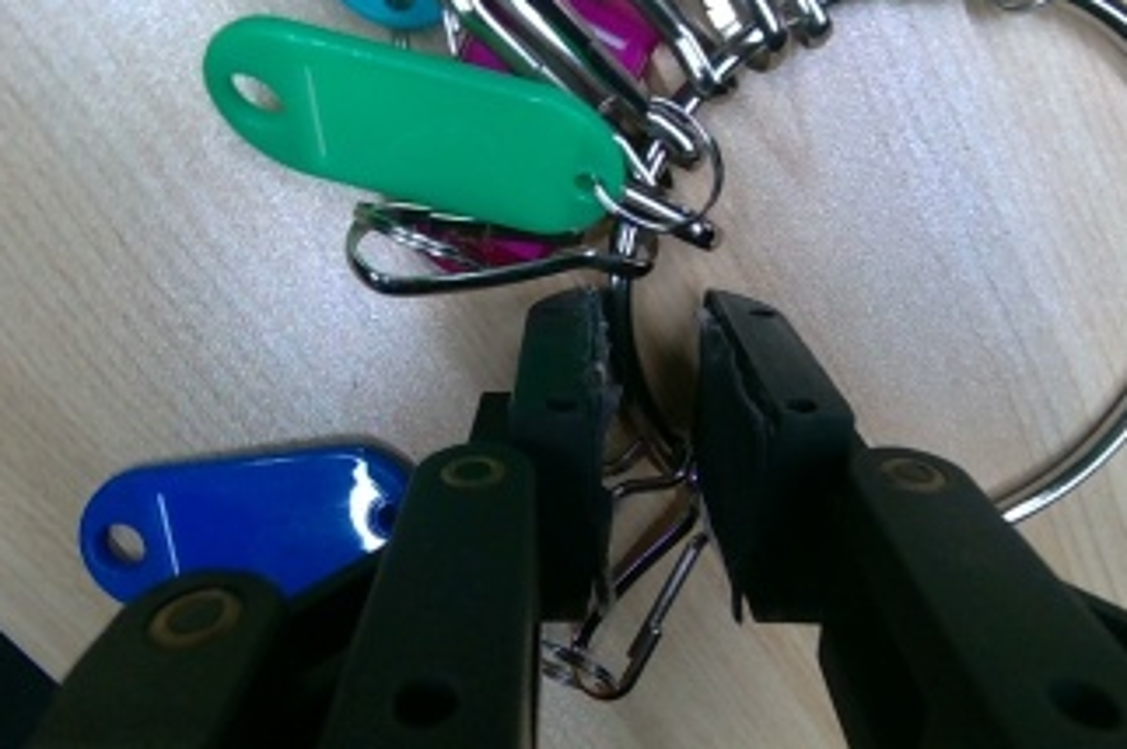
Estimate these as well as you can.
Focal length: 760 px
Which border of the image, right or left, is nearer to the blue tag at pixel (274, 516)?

left

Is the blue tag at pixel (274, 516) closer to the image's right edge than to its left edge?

no

